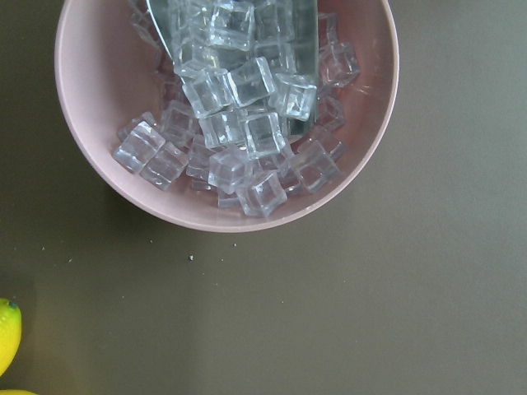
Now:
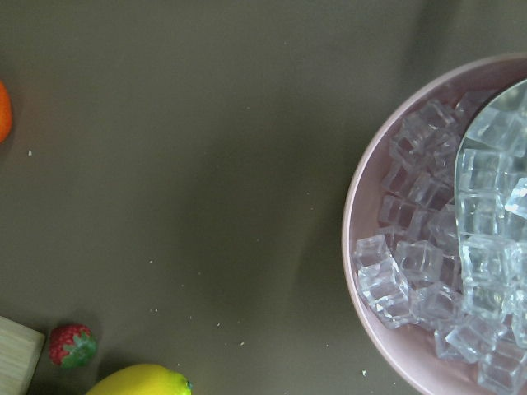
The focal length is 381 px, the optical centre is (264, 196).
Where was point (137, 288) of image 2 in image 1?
out of view
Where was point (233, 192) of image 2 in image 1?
[27, 119]
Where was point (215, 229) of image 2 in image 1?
[18, 158]
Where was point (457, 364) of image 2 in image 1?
[232, 206]
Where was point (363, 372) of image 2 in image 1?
[191, 257]
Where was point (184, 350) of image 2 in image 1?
[17, 282]
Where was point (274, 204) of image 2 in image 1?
hidden
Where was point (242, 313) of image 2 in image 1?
[63, 232]
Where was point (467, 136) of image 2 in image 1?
out of view
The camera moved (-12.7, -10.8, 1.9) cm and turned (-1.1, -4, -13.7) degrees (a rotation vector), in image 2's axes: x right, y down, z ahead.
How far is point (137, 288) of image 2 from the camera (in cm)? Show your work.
In image 1: out of view, so can't triangulate
Depth by eye: about 30.8 cm
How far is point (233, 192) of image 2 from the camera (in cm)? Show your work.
In image 1: (27, 119)
Lens distortion: small
Without the rotation = (27, 119) rotated by (1.1, 4, 13.7) degrees = (86, 65)
Disparity in x = 86 - 233 = -147 px
Pixels from centre = 86 - 264 = -178 px
Depth = (focal length * move right - pixels from centre * move ahead) / disparity = (381 * (-12.7) - (-178) * 1.9) / (-147) = (-4838.7 - (-338.2)) / (-147) = -4500.5 / (-147) = 30.6 cm
